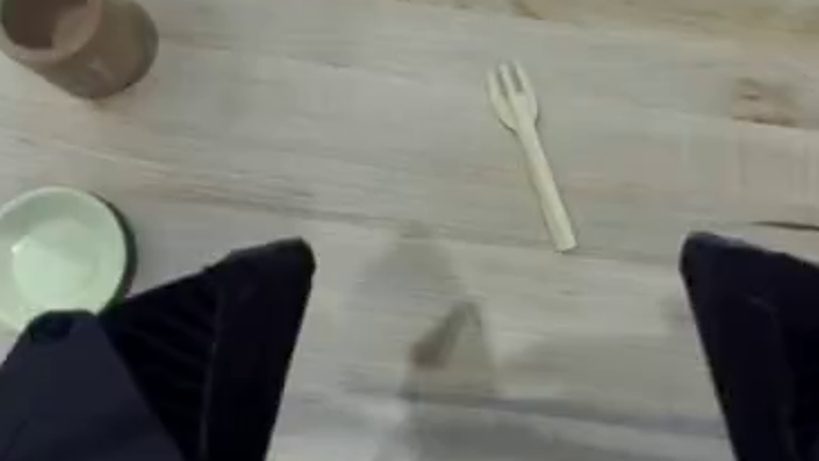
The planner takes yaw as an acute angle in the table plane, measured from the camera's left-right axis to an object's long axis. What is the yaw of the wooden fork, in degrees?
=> 68 deg
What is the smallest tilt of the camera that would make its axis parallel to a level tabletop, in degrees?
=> 80 deg
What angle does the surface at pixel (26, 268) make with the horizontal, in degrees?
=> 3 deg
